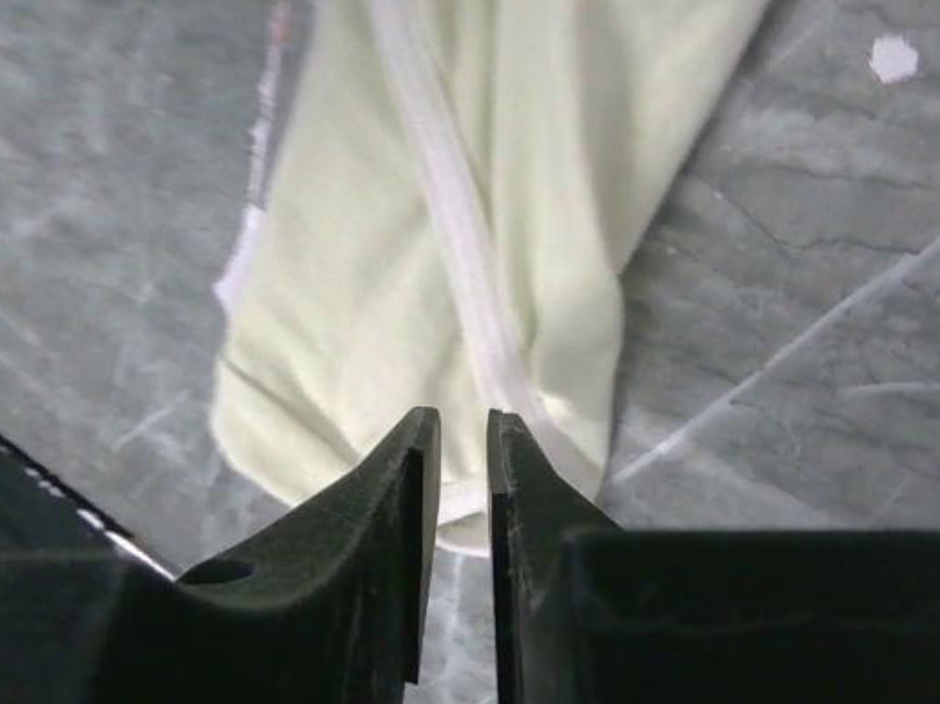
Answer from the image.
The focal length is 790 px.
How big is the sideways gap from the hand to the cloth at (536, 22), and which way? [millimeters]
13 mm to the right.

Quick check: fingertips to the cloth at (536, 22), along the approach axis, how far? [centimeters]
That'd be 5.0 cm.

